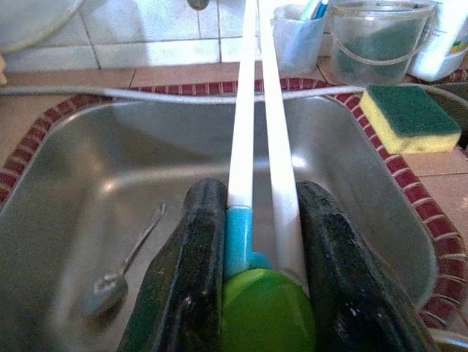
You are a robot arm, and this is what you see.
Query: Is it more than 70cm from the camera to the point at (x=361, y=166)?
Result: no
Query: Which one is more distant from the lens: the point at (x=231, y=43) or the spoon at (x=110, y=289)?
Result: the point at (x=231, y=43)
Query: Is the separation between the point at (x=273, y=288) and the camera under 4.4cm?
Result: no
